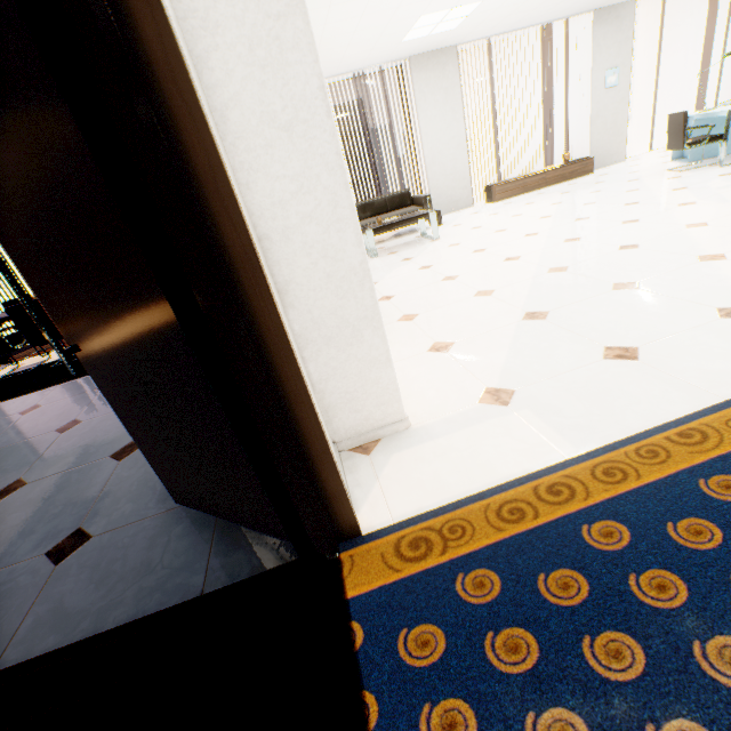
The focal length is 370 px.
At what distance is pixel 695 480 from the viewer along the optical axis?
1256mm

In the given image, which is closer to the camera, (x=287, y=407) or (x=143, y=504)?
(x=287, y=407)

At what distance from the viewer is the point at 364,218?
7.39 metres

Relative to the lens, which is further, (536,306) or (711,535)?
(536,306)

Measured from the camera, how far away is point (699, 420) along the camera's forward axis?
1473mm

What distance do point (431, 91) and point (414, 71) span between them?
495 millimetres

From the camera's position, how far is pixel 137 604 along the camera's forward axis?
54.2 inches

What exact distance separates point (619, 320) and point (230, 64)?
2.46 m

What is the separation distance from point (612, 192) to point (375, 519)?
6.92 m

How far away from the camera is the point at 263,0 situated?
114 cm

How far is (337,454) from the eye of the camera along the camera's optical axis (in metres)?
1.77

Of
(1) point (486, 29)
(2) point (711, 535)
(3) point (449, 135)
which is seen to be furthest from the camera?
(3) point (449, 135)

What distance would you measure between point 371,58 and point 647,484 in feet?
26.3

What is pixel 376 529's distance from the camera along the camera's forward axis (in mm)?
1410

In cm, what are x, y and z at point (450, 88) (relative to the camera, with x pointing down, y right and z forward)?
(-565, 174, 746)

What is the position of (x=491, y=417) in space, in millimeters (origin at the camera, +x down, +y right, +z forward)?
(259, 628, 1818)

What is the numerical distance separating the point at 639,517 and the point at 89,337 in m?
1.98

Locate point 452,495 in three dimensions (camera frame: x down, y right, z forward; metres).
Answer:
(0.52, 0.35, 1.46)

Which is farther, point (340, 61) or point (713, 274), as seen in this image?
point (340, 61)

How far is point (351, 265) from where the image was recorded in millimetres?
1517

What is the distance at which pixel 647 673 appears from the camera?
0.86 meters

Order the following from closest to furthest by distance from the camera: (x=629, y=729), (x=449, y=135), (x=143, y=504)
(x=629, y=729) → (x=143, y=504) → (x=449, y=135)

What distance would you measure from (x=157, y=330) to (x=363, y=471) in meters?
1.06
